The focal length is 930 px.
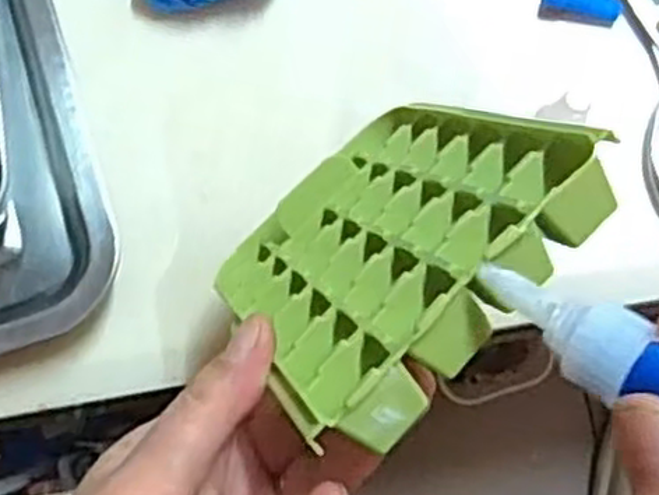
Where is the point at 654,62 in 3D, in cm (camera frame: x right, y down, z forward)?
(15.9, -9.0, 43.9)

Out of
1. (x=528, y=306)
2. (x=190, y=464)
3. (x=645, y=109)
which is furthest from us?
(x=645, y=109)

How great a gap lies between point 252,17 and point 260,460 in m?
0.23

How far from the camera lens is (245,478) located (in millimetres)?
305

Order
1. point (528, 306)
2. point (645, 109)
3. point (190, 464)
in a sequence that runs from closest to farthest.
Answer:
point (528, 306) → point (190, 464) → point (645, 109)

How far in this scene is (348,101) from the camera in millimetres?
455

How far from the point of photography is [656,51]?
1.443 ft

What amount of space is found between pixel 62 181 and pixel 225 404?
0.653 feet

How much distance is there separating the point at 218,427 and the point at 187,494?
0.77 inches

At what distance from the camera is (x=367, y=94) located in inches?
17.97

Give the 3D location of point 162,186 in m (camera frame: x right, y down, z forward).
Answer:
(-0.077, -0.029, 0.441)

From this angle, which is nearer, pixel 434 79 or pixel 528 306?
pixel 528 306

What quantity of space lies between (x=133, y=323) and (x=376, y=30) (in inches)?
7.12

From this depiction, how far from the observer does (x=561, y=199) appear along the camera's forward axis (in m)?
0.25

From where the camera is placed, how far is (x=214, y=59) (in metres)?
0.45

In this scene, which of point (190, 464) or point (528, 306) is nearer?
point (528, 306)

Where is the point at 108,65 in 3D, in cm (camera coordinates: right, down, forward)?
(-10.6, -8.8, 45.6)

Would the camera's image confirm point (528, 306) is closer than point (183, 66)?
Yes

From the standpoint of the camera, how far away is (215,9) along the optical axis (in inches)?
18.05

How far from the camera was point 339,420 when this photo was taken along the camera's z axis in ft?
0.79

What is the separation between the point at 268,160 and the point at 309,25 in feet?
0.23

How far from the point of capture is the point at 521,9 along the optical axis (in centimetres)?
45.7

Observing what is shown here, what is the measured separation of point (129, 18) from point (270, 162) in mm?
102
